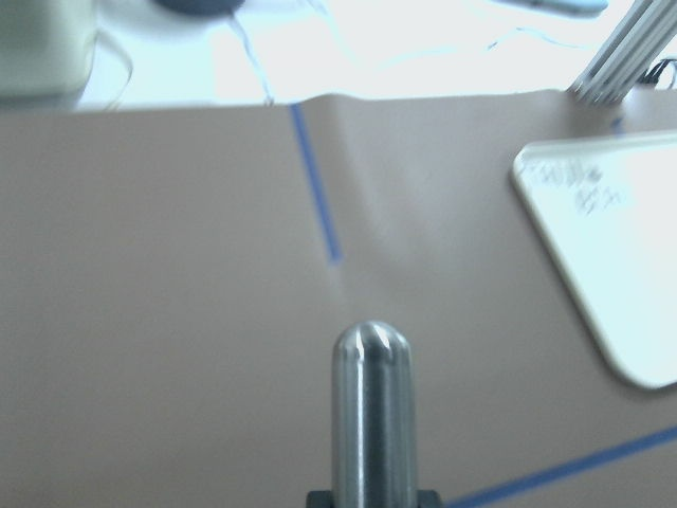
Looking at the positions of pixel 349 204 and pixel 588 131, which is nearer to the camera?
pixel 349 204

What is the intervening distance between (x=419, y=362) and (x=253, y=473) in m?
0.145

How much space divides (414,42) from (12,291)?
1.928ft

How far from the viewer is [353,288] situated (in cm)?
39.9

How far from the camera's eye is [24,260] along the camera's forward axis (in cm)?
35.4

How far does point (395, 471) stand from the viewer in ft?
0.358

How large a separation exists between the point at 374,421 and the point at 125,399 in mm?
267

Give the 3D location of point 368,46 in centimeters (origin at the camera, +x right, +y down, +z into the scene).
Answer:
(4.0, -28.7, 67.0)

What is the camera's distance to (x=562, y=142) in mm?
527

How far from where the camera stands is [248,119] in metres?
0.458

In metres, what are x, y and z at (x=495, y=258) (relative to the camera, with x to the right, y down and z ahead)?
(0.140, 0.002, 0.442)

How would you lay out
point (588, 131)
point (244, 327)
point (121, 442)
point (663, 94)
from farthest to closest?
point (663, 94), point (588, 131), point (244, 327), point (121, 442)

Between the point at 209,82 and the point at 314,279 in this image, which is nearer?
the point at 314,279

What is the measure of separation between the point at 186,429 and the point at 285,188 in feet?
0.689

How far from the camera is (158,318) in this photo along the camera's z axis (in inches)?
13.97

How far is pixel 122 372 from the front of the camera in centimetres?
33.3

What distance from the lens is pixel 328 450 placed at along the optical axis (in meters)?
0.336

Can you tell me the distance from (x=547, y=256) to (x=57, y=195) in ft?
1.379

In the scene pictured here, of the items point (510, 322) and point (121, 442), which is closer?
point (121, 442)

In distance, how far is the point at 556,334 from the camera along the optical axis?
0.417 meters

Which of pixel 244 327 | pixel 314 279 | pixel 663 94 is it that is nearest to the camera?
pixel 244 327

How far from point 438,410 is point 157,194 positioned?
0.279 metres

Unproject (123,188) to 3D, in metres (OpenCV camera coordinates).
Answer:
(-0.174, -0.055, 0.398)
